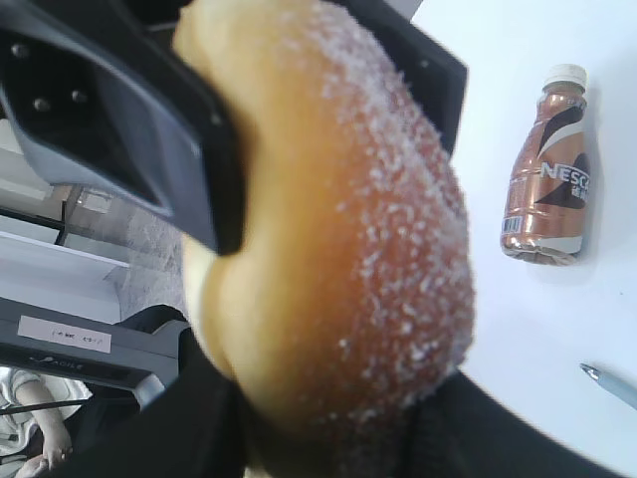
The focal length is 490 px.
far object the bottle vs the bread: The bottle.
the bottle span: 16.9 centimeters.
